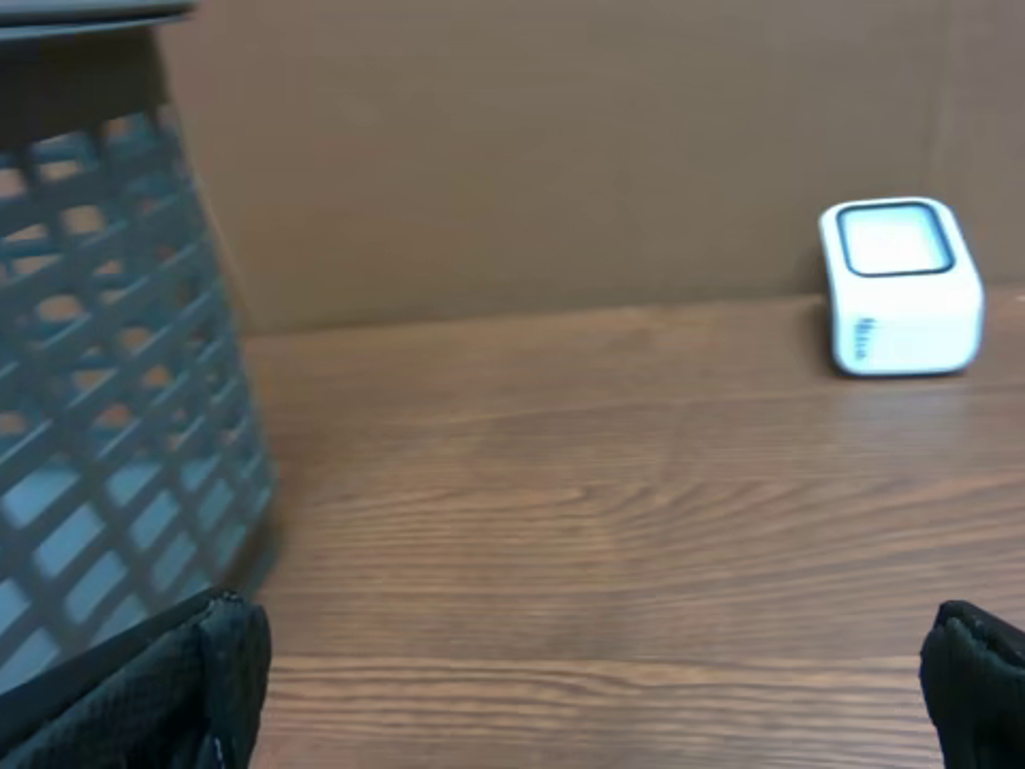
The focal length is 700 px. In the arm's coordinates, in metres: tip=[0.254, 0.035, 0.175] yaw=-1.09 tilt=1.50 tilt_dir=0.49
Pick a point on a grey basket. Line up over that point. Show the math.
Grey basket: pixel (90, 477)
Where the gripper would land: below the picture
Gap right in the picture ~ -0.184 m
Gap up in the picture ~ 0.127 m
Picture right, in the arm's axes = (cos(yaw), sin(yaw)) = (cos(-1.09), sin(-1.09)) = (0.462, -0.887)
Picture up, in the arm's axes = (-sin(yaw), cos(yaw)) = (0.887, 0.462)
Move = gap right * picture right + gap up * picture up = -0.184 * (0.462, -0.887) + 0.127 * (0.887, 0.462) = (0.028, 0.222) m
New position = tip + move = (0.254, 0.035) + (0.028, 0.222) = (0.282, 0.257) m
Distance to move = sqrt(0.028**2 + 0.222**2) = 0.224 m
Lined up before moving (within 0.02 m)? 0.224 >= 0.02, so no
